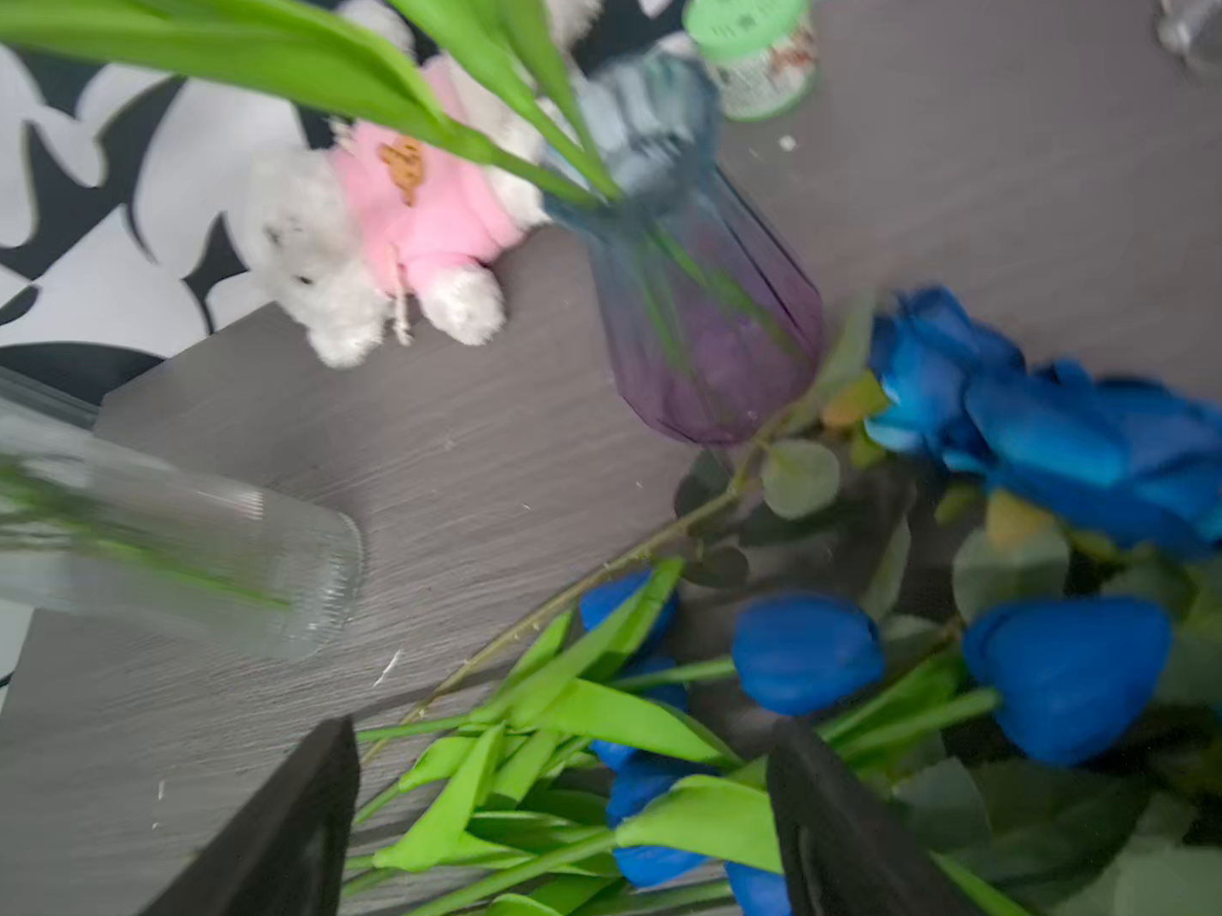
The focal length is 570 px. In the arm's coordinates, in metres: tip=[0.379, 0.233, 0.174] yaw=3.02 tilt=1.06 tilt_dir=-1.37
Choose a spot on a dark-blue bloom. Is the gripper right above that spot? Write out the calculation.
Dark-blue bloom: at (1129, 456)
Going straight down, the gripper lands at: (788, 757)
Gap right in the picture ≈ 0.109 m
Gap up in the picture ≈ 0.063 m
Picture right, in the arm's axes = (cos(yaw), sin(yaw)) = (cos(3.02), sin(3.02)) = (-0.993, 0.121)
Picture up, in the arm's axes = (-sin(yaw), cos(yaw)) = (-0.121, -0.993)
Move = gap right × picture right + gap up × picture up = 0.109 × (-0.993, 0.121) + 0.063 × (-0.121, -0.993) = (-0.116, -0.049) m
Goal = tip + move = (0.379, 0.233) + (-0.116, -0.049) = (0.263, 0.184) m
Distance to move = √((-0.116)² + (-0.049)²) = 0.126 m
Lined up (within 0.02 m)? 0.126 ≥ 0.02, so no
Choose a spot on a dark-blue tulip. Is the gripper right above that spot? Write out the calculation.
Dark-blue tulip: at (1072, 659)
Going straight down, the gripper lands at: (788, 757)
Gap right in the picture ≈ 0.084 m
Gap up in the picture ≈ 0.019 m
Picture right, in the arm's axes = (cos(yaw), sin(yaw)) = (cos(3.02), sin(3.02)) = (-0.993, 0.121)
Picture up, in the arm's axes = (-sin(yaw), cos(yaw)) = (-0.121, -0.993)
Move = gap right × picture right + gap up × picture up = 0.084 × (-0.993, 0.121) + 0.019 × (-0.121, -0.993) = (-0.086, -0.009) m
Goal = tip + move = (0.379, 0.233) + (-0.086, -0.009) = (0.293, 0.224) m
Distance to move = √((-0.086)² + (-0.009)²) = 0.086 m
Lined up (within 0.02 m)? 0.086 ≥ 0.02, so no
